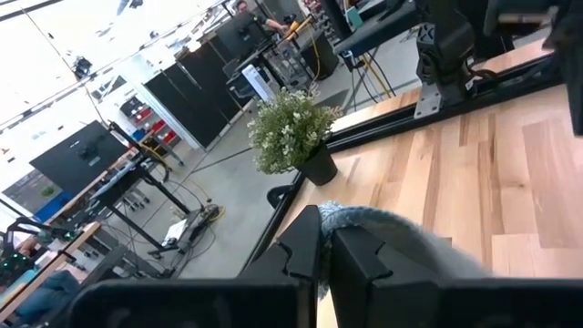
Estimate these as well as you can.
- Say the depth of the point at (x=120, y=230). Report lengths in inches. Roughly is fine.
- Maybe 133 in.
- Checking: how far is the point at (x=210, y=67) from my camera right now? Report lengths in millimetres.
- 4955 mm, roughly.
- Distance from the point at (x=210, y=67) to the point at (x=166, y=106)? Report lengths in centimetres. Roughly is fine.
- Roughly 98 cm in a straight line.
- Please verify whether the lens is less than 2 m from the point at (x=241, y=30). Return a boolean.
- False
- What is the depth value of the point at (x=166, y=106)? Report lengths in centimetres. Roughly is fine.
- Estimated at 470 cm.
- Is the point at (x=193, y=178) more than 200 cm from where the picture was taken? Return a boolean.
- True
